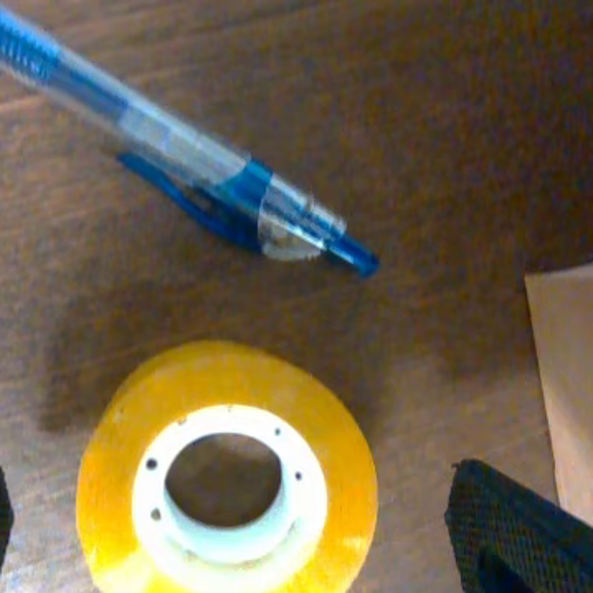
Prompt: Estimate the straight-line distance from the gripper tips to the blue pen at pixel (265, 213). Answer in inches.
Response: ~2.0 inches

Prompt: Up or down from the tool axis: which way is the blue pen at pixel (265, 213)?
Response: up

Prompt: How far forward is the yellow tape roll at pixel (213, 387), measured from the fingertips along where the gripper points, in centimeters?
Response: ~0.9 centimeters

